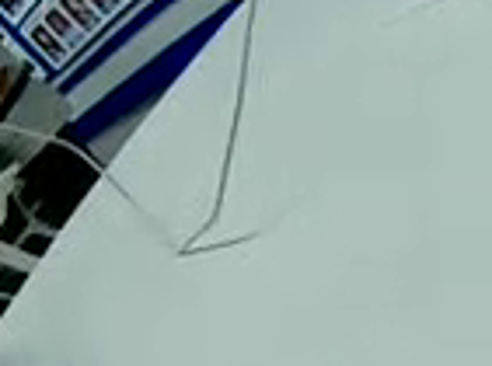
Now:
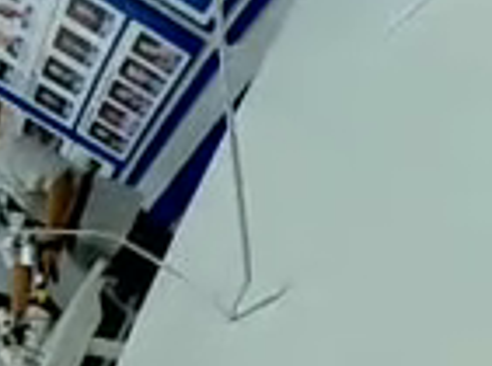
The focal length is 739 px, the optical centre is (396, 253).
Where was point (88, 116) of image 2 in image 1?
[35, 18]
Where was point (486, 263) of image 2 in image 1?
[474, 251]
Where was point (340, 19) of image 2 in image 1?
out of view
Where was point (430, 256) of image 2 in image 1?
[416, 233]
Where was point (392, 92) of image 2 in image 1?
[386, 76]
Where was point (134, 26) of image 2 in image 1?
out of view
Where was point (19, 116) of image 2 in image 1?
out of view
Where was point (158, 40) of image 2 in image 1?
out of view
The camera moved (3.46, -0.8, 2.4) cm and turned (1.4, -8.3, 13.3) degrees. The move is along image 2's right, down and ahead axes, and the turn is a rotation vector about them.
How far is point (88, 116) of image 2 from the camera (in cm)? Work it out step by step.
Same point in image 1: (35, 18)
Lens distortion: too large to triangulate
Depth ≈ 329.1 cm
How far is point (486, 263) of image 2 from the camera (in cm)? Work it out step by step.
Same point in image 1: (474, 251)
Lens distortion: small
With the camera's turn undone = (474, 251) rotated by (-1.4, 8.3, -13.3) degrees = (583, 238)
Parallax in x = 583 − 486 = 97 px
Pixels from centre = 583 − 396 = 187 px
Depth = (focal length × move right − pixels from centre × move ahead) / parallax = (739 × 3.46 − 187 × 2.4) / 97 = (2556.94 − 448.8) / 97 = 2108.14 / 97 = 21.7 cm
